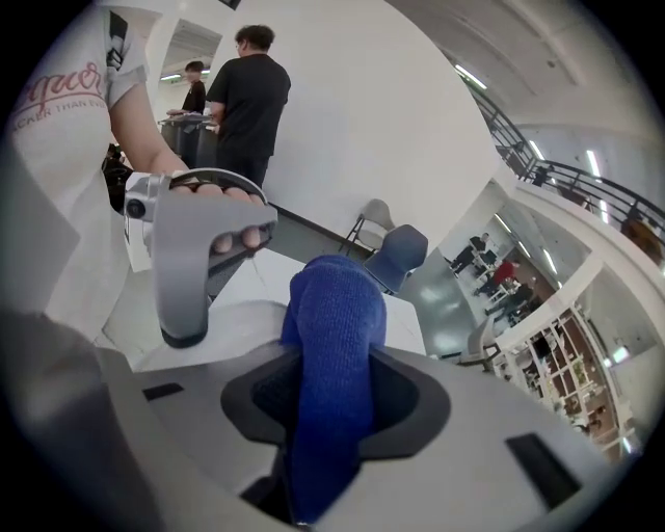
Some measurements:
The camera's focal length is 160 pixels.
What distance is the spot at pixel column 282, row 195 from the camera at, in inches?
75.5
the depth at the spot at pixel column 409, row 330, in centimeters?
53.6
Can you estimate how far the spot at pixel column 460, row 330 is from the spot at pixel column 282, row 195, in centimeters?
346.6
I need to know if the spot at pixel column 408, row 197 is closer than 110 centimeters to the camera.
No
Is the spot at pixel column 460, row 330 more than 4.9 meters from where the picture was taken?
No
